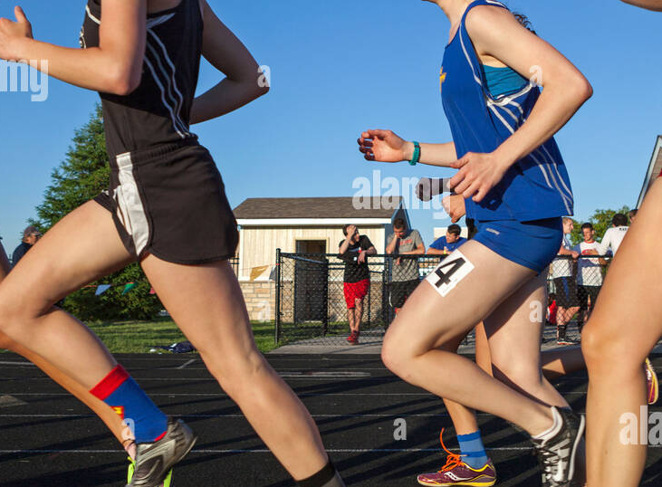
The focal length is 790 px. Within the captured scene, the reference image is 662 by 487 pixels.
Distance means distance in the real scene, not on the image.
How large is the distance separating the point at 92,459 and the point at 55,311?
2.17 metres

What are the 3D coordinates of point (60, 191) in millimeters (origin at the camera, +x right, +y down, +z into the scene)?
(-12693, -2465, 38739)

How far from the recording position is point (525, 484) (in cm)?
386

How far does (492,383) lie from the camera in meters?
3.05

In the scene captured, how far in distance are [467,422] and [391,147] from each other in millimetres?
1389

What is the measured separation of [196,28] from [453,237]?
10410mm

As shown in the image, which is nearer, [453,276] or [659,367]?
[453,276]

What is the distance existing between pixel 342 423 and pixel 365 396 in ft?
4.79

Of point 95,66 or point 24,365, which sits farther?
point 24,365

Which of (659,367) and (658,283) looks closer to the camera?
(658,283)

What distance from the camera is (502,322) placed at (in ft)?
11.4

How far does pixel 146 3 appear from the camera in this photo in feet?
8.00

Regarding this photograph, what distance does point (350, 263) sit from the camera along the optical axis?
1467 cm

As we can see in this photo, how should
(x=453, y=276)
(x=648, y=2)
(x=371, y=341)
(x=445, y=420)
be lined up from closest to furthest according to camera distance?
(x=648, y=2)
(x=453, y=276)
(x=445, y=420)
(x=371, y=341)

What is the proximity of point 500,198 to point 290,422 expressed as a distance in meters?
1.26

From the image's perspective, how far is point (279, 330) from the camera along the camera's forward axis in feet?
46.3

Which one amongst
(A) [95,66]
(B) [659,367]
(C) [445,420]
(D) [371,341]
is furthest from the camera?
(D) [371,341]

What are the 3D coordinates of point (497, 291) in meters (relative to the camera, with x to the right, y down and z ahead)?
(0.64, 0.18, 3.00)

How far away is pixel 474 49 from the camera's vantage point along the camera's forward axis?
3.16 meters

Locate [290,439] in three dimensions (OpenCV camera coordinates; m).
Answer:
(-0.12, 0.59, 2.42)

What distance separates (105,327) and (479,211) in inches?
821

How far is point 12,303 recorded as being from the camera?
8.74 ft

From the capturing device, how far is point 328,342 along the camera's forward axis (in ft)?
47.3
